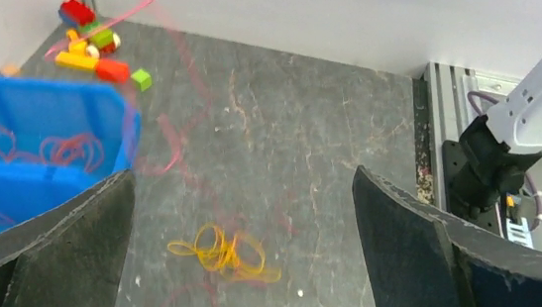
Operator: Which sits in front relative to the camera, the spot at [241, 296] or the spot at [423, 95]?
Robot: The spot at [241, 296].
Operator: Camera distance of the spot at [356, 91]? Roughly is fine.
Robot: 31 inches.
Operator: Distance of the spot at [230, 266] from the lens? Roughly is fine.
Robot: 22 inches.
